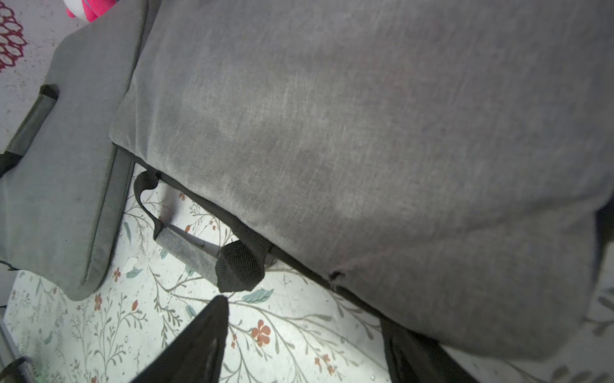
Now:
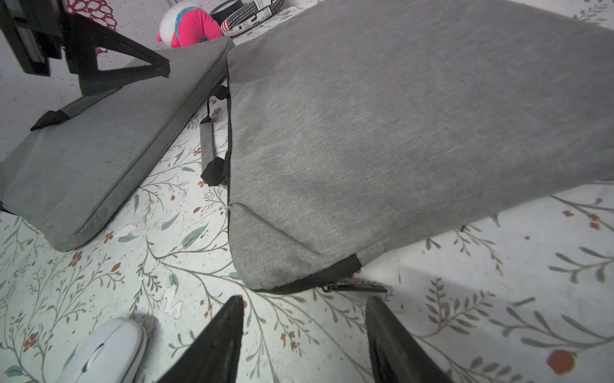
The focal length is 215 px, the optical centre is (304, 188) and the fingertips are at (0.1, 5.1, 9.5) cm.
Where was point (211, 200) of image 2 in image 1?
[199, 214]
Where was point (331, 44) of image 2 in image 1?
out of view
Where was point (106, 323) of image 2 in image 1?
[147, 362]
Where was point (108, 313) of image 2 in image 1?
[144, 352]
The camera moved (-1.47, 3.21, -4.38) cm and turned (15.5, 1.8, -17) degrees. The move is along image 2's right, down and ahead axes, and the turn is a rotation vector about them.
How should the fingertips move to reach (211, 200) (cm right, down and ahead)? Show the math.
Match in image 1: (199, 214)
Lens distortion: small
Without the rotation = (199, 214) rotated by (-15.5, -1.8, 17) degrees = (173, 240)
Disparity in y = 240 − 200 = 40 px
Pixels from centre = 240 − 188 = 52 px
Depth = (focal length × move down − pixels from centre × move ahead) ÷ disparity = (215 × 3.21 − 52 × (-4.38)) ÷ 40 = (690.15 − (-227.76)) ÷ 40 = 917.91 ÷ 40 = 22.9 cm
Right of the camera = (x − centre x) × depth ÷ focal length = (211 − 304) × 22.9 ÷ 215 = -9.9 cm
Down from the camera = (y − centre y) × depth ÷ focal length = (200 − 188) × 22.9 ÷ 215 = 1.3 cm
Offset = (right, down, depth) − fingertips = (-9.9, 1.3, 22.9) − (0.1, 5.1, 9.5) = (-10.0, -3.8, 13.4) cm
Between the fingers? no
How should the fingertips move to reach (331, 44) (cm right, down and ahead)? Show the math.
Match in image 1: out of view, so can't triangulate
Depth by eye ≈ 24.3 cm
Right of the camera ≈ 3.1 cm
Down from the camera ≈ -15.3 cm
Offset = (right, down, depth) − fingertips = (3.1, -15.3, 24.3) − (0.1, 5.1, 9.5) = (3.0, -20.4, 14.8) cm
Between the fingers? no
